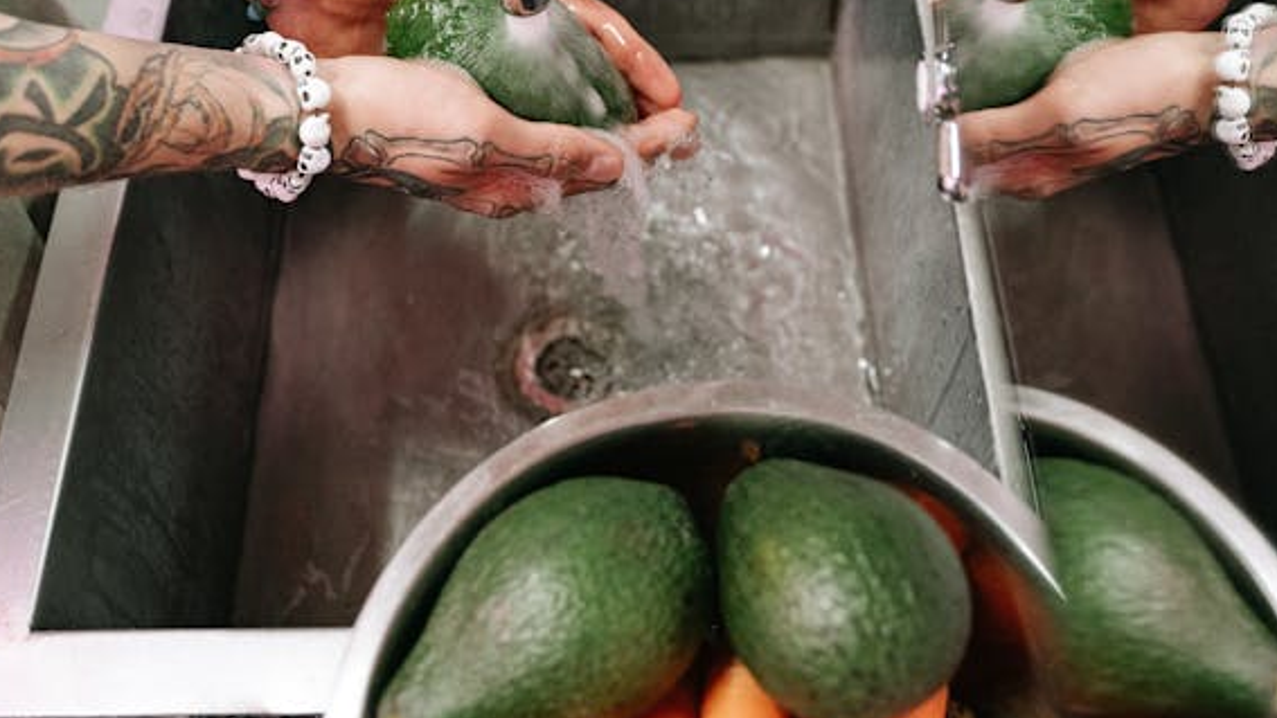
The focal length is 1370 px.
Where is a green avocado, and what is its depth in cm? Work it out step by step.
Position in the image: (838, 593)
Edges: (739, 473), (926, 696)
Span in the image = sqrt((926 - 739)**2 + (696 - 473)**2) = 291 px
Real span ~ 8.7 cm
Distance = focal length * real span / span in the image = 1370 * 8.7 / 291 = 41.0 cm
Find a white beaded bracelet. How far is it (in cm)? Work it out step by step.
Position in the image: (305, 127)
Edges: (289, 39), (300, 192)
Span in the image = sqrt((300 - 289)**2 + (192 - 39)**2) = 153 px
Real span ~ 6.7 cm
Distance = focal length * real span / span in the image = 1370 * 6.7 / 153 = 60.0 cm
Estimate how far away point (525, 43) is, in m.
0.61
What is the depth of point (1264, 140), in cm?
56.6
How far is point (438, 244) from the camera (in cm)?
78.9
